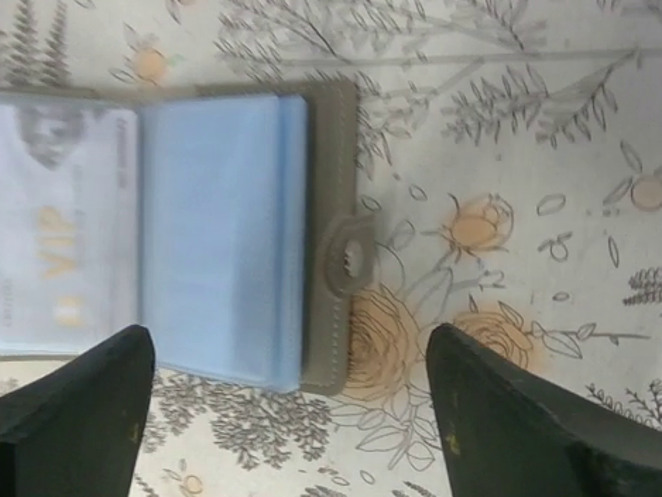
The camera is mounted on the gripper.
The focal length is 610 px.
Q: Pulling the wallet toward the side edge of the photo it's closest to: right or left?
A: left
Q: Of the right or left border of the picture, which does the card holder located at (213, 345) sit nearer to?
A: left
Q: Which direction, left or right, would the wallet travel in this view if relocated farther from the gripper on the same side?
A: left
